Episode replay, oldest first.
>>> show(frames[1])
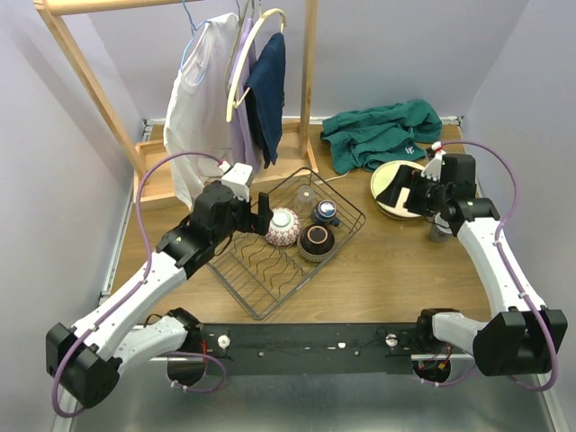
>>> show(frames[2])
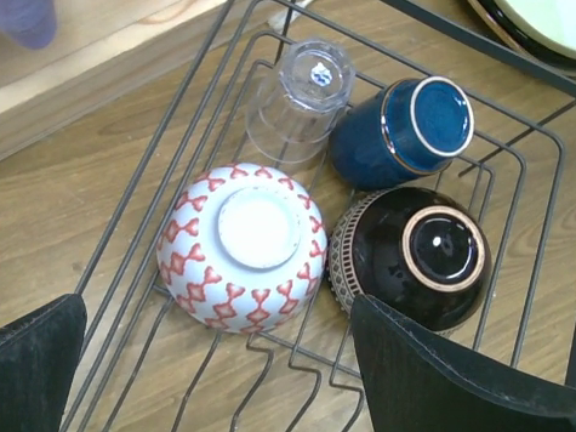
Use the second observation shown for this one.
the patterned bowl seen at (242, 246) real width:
10.1 cm
